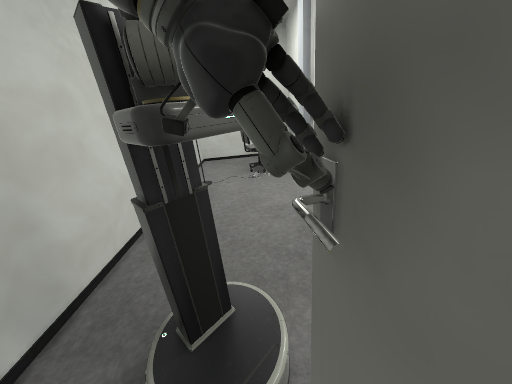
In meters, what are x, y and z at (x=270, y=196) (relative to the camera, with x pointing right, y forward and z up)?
(0.202, 2.824, -0.063)

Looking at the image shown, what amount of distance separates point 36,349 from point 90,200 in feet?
3.096

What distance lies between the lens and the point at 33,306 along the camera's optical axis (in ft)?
3.773

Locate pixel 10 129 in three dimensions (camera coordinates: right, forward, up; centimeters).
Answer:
(-135.8, 112.3, 34.6)

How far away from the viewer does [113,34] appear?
473mm

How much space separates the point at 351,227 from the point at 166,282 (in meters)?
0.707

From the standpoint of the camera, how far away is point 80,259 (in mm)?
1470

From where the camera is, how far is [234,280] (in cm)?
150.0

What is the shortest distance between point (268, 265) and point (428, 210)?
155.4 cm

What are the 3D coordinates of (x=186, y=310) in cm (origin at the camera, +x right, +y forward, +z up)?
(-26.9, 78.5, -45.8)

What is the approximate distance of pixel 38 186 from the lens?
1.237 metres

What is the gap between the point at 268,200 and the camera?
2.711m

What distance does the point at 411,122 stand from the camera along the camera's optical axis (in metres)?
0.164

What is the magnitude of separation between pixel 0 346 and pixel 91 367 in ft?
1.412

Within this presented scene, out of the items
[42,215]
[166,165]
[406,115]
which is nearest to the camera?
[406,115]

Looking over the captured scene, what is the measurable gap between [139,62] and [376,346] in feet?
2.028

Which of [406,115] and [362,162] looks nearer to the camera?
[406,115]

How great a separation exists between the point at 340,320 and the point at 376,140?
312 mm

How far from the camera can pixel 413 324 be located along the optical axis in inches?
7.63

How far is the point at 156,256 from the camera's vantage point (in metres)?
0.701

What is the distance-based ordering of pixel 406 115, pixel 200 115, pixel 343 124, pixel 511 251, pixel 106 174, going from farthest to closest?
1. pixel 106 174
2. pixel 200 115
3. pixel 343 124
4. pixel 406 115
5. pixel 511 251

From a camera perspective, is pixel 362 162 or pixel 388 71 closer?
pixel 388 71

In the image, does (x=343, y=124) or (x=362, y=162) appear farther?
(x=343, y=124)
